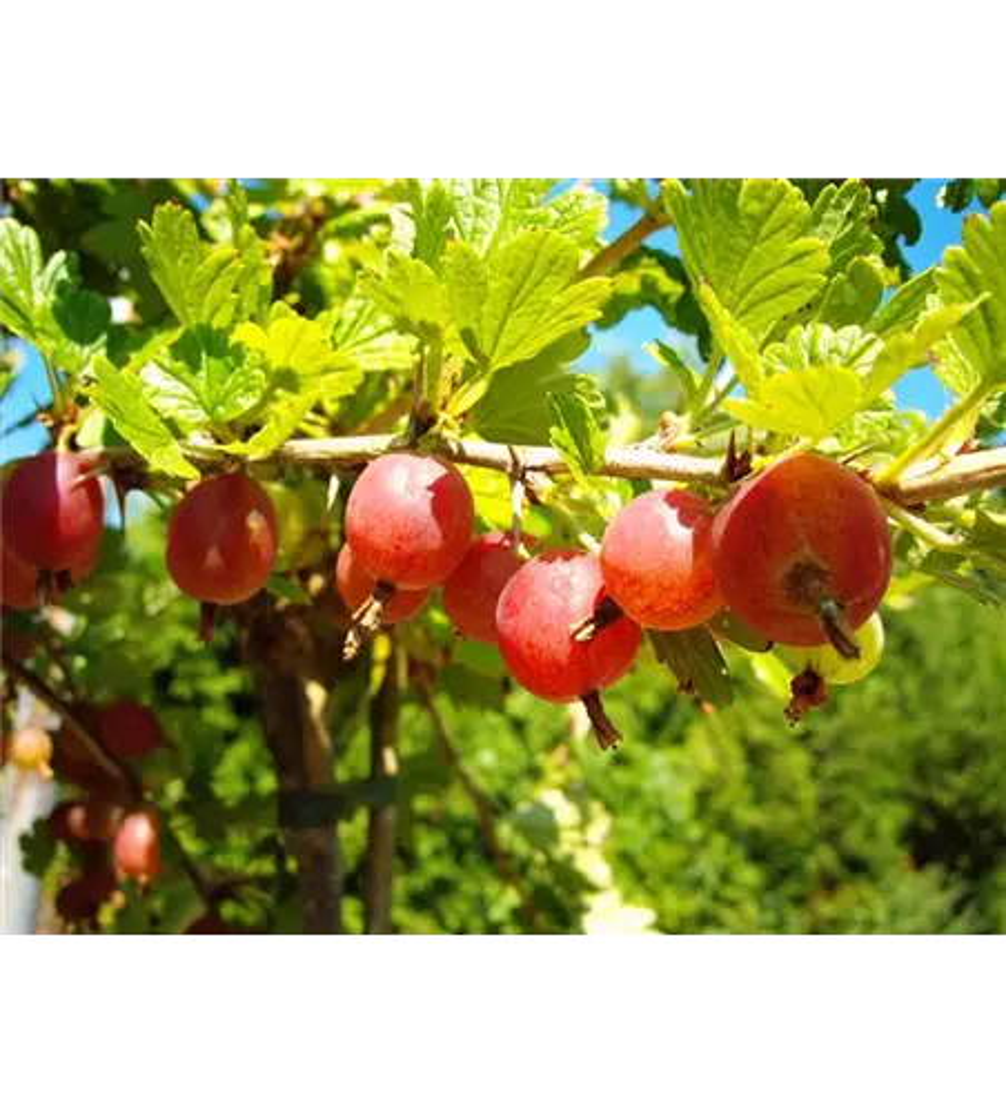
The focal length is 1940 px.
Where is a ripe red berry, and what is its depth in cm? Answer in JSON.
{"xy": [804, 553], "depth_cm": 21.5}
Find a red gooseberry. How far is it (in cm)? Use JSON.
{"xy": [553, 637], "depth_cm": 23.8}
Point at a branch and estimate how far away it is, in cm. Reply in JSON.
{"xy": [501, 459], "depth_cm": 25.8}
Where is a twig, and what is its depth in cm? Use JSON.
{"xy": [383, 811], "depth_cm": 48.0}
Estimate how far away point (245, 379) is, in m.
0.27
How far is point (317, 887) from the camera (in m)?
0.45
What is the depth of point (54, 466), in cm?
28.3
